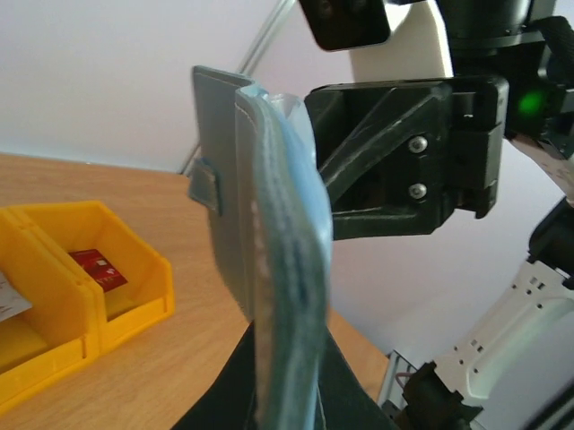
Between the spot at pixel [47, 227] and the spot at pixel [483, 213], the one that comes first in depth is the spot at pixel [483, 213].
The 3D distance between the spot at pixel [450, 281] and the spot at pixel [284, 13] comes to 76 cm.
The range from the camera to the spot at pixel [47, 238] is 36 cm.
